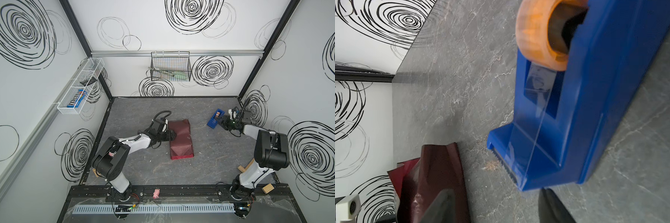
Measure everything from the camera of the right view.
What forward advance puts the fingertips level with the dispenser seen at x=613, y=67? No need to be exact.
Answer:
Roughly 30 millimeters.
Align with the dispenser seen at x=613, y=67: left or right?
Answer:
Right.
